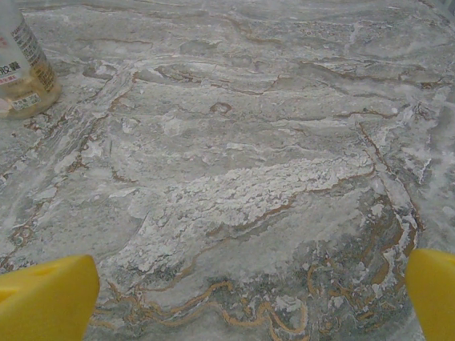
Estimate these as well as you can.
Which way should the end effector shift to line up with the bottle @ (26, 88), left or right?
left
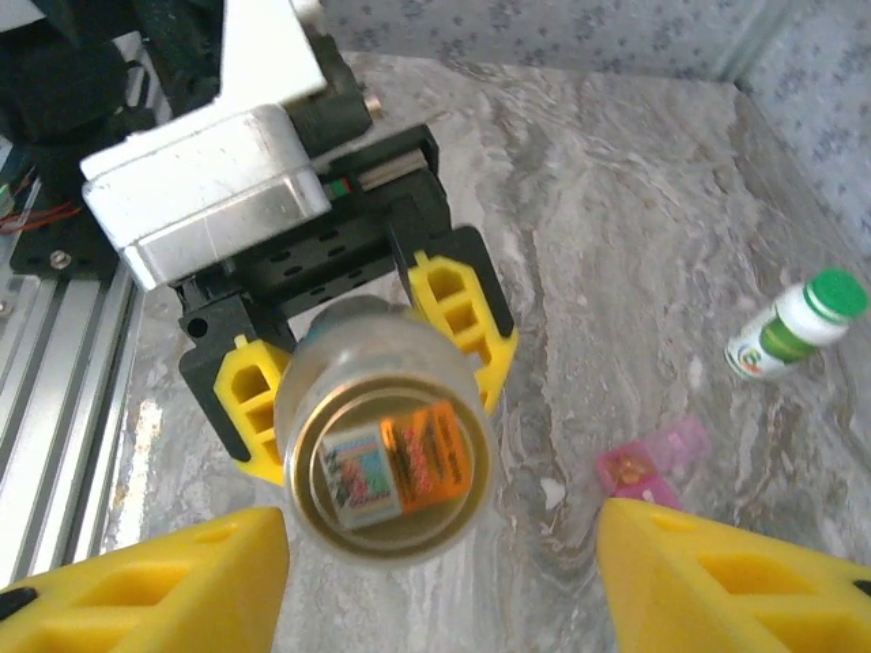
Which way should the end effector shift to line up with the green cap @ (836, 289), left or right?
right
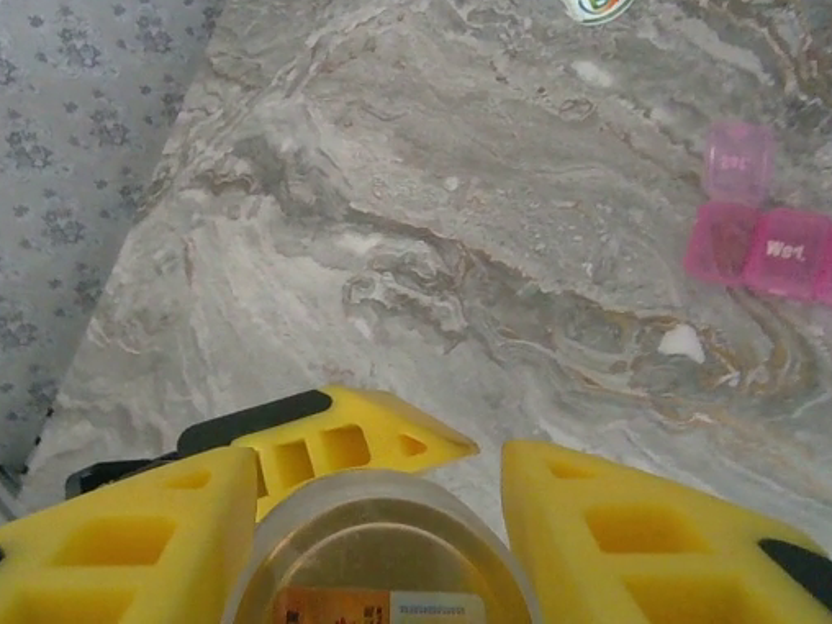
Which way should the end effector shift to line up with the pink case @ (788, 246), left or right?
right
